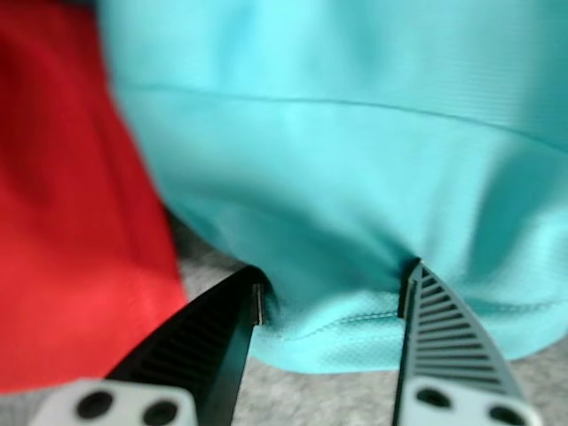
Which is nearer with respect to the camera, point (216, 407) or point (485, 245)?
point (216, 407)

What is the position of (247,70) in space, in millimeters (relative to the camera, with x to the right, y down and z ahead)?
(-8, -37, 107)

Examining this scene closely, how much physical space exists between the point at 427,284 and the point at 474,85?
55 mm

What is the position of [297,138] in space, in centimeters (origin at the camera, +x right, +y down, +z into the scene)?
(0.6, -2.0, 11.4)

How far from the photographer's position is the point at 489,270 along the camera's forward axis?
0.12 m

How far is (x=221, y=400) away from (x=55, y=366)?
2.79 inches

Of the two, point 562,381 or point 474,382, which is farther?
point 562,381

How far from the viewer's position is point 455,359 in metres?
0.08

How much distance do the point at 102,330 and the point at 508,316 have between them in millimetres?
124

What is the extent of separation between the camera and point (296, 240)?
124 millimetres

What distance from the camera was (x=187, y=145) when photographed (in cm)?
11.3

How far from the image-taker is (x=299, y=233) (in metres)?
0.12

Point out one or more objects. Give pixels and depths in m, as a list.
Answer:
- bunched teal hem (337, 337): 0.128 m

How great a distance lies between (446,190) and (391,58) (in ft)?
0.14

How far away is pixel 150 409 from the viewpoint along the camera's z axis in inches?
2.79

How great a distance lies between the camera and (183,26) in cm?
10.0

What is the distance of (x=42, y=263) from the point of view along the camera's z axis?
12.1 cm

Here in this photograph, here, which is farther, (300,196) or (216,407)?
(300,196)
